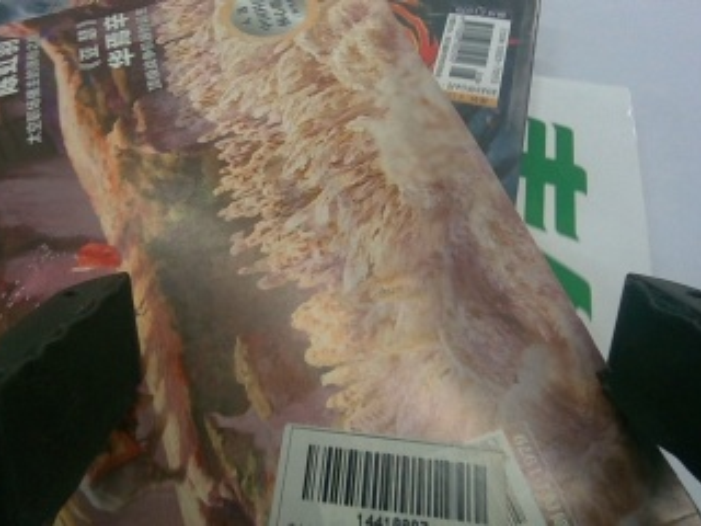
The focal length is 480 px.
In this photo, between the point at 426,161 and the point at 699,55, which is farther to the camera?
the point at 699,55

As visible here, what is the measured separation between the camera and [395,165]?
10.5 cm

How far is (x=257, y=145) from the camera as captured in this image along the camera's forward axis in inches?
4.34

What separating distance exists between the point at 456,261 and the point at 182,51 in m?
0.100

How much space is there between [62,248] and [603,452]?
109 millimetres

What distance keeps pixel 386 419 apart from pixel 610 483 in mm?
36

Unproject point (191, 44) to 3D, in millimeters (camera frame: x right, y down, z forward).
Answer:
(-46, -63, 136)

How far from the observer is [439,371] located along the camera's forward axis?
84mm

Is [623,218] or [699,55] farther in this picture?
[699,55]

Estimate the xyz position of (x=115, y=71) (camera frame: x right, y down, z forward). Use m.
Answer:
(-0.066, -0.054, 0.130)

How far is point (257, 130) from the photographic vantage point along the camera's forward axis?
114mm

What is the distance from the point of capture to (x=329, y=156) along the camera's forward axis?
0.107 metres

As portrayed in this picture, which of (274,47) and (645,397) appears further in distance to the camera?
(274,47)

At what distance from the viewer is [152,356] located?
0.086m

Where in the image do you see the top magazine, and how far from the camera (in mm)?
(349, 242), 96 mm

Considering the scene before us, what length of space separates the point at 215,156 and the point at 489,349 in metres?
0.072

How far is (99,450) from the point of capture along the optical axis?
72mm

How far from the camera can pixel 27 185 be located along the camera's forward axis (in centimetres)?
10.6
